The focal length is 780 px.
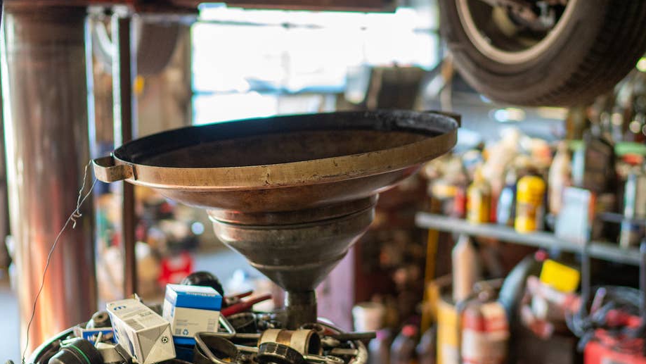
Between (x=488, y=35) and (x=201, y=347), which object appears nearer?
(x=201, y=347)

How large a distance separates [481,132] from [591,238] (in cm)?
194

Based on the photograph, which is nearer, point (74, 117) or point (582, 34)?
point (582, 34)

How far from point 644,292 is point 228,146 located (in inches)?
79.8

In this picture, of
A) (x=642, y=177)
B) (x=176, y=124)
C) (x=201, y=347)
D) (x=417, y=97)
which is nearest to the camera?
(x=201, y=347)

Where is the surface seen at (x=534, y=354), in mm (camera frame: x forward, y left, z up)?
(3687, -1009, -821)

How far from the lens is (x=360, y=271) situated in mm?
4287

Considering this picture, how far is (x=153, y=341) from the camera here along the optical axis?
1486 mm

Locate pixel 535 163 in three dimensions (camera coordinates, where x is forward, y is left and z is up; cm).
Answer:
(389, -107, 9)

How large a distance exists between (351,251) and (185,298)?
8.55 ft

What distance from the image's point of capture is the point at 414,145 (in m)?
1.53

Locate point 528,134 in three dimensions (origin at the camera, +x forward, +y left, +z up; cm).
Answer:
(522, -138, 32)

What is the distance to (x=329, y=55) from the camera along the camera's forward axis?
26.4ft

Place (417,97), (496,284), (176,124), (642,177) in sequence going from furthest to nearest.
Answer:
(176,124)
(417,97)
(496,284)
(642,177)

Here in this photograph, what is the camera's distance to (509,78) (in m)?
2.59

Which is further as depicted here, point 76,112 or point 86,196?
point 76,112

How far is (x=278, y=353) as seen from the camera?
154 cm

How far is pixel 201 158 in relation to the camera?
2.00 meters

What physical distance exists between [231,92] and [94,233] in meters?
4.58

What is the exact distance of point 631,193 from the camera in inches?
132

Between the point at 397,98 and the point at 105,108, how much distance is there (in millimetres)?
2837

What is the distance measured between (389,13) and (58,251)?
70.2 inches

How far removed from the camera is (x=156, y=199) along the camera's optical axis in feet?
21.5
